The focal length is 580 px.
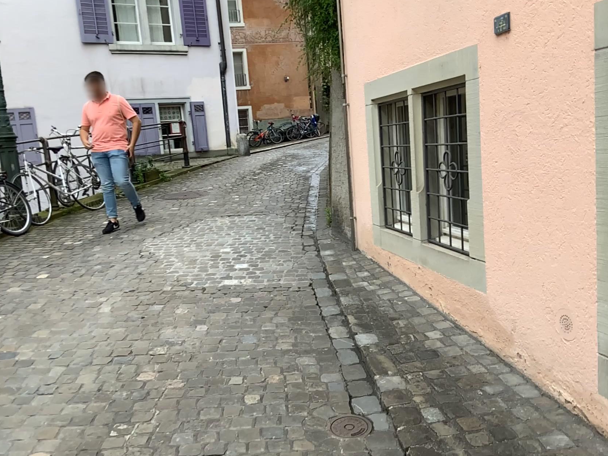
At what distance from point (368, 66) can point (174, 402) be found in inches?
102

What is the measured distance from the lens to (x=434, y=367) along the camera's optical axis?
2.81 meters

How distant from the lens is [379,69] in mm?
3850

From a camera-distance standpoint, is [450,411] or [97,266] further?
[97,266]

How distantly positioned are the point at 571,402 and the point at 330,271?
87.0 inches

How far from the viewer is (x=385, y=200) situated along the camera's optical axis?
424 centimetres

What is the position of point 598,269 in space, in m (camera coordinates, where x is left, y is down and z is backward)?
(-1.04, 0.15, -2.09)

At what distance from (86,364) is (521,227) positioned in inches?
90.2

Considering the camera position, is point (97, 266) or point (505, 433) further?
point (97, 266)

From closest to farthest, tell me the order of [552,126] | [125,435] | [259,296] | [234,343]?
[552,126] < [125,435] < [234,343] < [259,296]

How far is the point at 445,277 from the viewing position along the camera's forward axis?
10.8 feet

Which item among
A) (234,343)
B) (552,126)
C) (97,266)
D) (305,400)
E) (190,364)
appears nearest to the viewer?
(552,126)

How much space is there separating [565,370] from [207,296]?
240 centimetres

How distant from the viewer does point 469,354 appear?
2896 millimetres

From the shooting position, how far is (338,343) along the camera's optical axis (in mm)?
3203

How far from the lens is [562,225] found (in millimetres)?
2250

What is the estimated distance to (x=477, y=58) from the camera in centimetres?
268

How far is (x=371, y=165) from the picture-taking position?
4.33 metres

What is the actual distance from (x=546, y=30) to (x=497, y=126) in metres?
0.48

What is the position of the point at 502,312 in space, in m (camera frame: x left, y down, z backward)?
(-0.93, 0.40, -2.74)

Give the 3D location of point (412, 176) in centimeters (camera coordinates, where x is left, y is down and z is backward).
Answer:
(-68, -32, -364)

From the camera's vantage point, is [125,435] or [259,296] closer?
[125,435]

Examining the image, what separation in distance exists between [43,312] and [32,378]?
1.00 m
